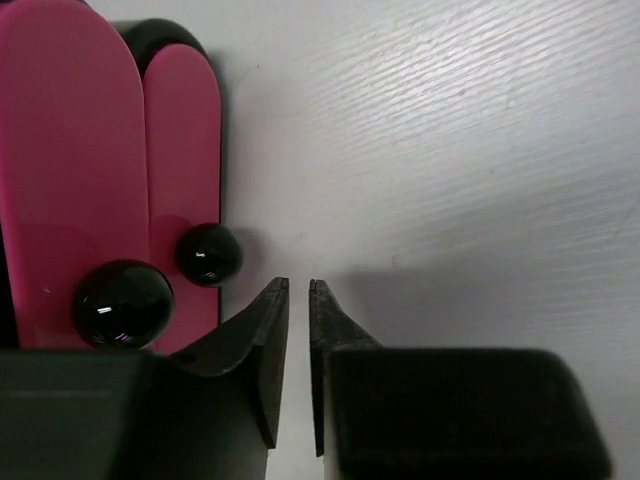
<question>How far off is the spot at 288,127 from whoever took this picture? Report lengths in cm.</question>
<answer>From where the picture was taken, the spot at 288,127 is about 19.1 centimeters away.</answer>
<question>How much distance separates the camera from the spot at 615,62? Report lengths in cm.</question>
<answer>From the lens, the spot at 615,62 is about 13.9 centimeters away.</answer>
<question>What depth would a depth sensor at the camera report for the spot at 366,85? Report lengths in cm.</question>
<answer>Looking through the camera, the spot at 366,85 is about 17.3 centimeters away.</answer>
<question>What's nearer the camera in this picture, the spot at 411,19 or the spot at 273,145?</question>
<answer>Of the spot at 411,19 and the spot at 273,145, the shallower in depth is the spot at 411,19.</answer>
<question>Find the real distance, not the image one, between the spot at 418,140 and the spot at 396,312. Report lengths in cm.</question>
<answer>Taking depth into account, the spot at 418,140 and the spot at 396,312 are 8.2 centimeters apart.</answer>
<question>What's the distance from my viewpoint to the spot at 418,140? Report lengths in cm.</question>
<answer>The camera's distance to the spot at 418,140 comes out to 17.0 centimeters.</answer>
